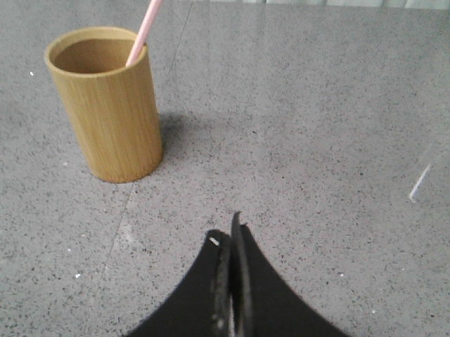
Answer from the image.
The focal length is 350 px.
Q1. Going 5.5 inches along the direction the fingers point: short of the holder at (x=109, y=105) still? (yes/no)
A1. Yes.

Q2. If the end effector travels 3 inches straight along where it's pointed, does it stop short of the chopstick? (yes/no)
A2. Yes.

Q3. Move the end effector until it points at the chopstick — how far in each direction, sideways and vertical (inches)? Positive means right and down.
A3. [-2.7, -2.7]

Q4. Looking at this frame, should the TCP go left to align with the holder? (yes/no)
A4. Yes.

